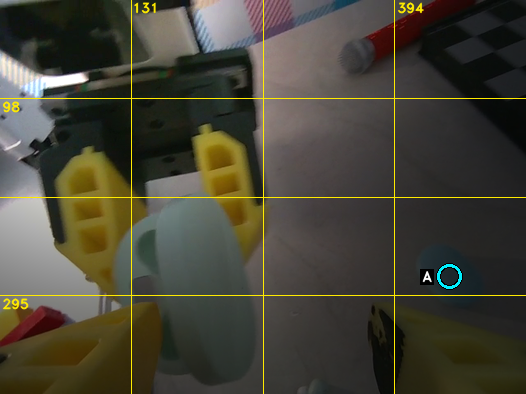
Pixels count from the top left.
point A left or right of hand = Right
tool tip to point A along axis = 16cm
